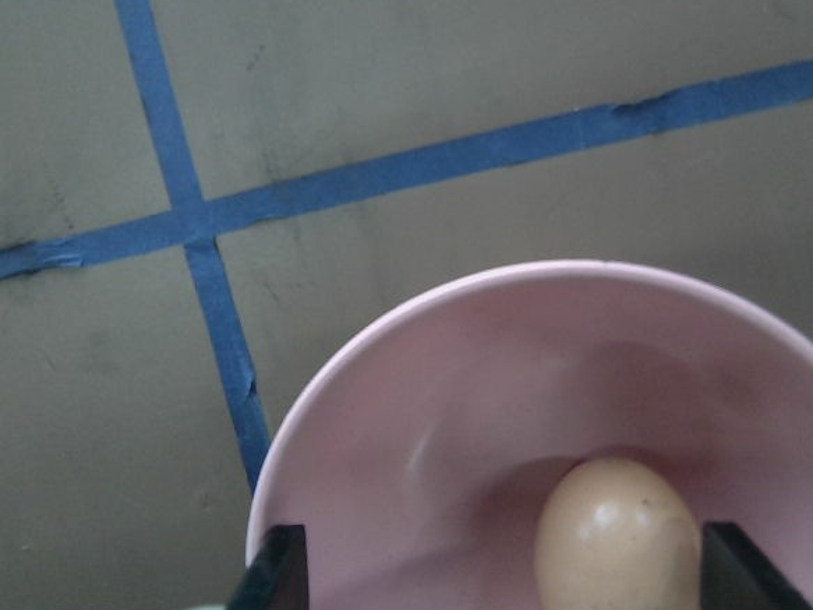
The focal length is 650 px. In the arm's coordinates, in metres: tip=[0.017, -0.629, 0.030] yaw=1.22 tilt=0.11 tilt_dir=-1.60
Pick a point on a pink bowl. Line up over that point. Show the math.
Pink bowl: pixel (417, 346)
Where the gripper would land: (501, 502)
Gap right in the image: about -0.019 m
Gap up in the image: about 0.049 m
Image right, in the arm's axes = (cos(yaw), sin(yaw)) = (cos(1.22), sin(1.22)) = (0.344, 0.939)
Image up, in the arm's axes = (-sin(yaw), cos(yaw)) = (-0.939, 0.344)
Move = gap right * image right + gap up * image up = -0.019 * (0.344, 0.939) + 0.049 * (-0.939, 0.344) = (-0.053, -0.001) m
Target = tip + move = (0.017, -0.629) + (-0.053, -0.001) = (-0.036, -0.630) m
Distance to move = sqrt((-0.053)^2 + (-0.001)^2) = 0.053 m
Lined up to begin with (within 0.02 m)? 0.053 >= 0.02, so no
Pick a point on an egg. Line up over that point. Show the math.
Egg: pixel (619, 542)
Where the gripper would land: (501, 502)
Gap right in the image: about 0.028 m
Gap up in the image: about 0.005 m (as if seen from straight overhead; perspective puts the point's pixel below the landing spot)
Image right, in the arm's axes = (cos(yaw), sin(yaw)) = (cos(1.22), sin(1.22)) = (0.344, 0.939)
Image up, in the arm's axes = (-sin(yaw), cos(yaw)) = (-0.939, 0.344)
Move = gap right * image right + gap up * image up = 0.028 * (0.344, 0.939) + 0.005 * (-0.939, 0.344) = (0.005, 0.028) m
Target = tip + move = (0.017, -0.629) + (0.005, 0.028) = (0.022, -0.601) m
Distance to move = sqrt(0.005^2 + 0.028^2) = 0.028 m
Lined up to begin with (within 0.02 m)? 0.028 >= 0.02, so no
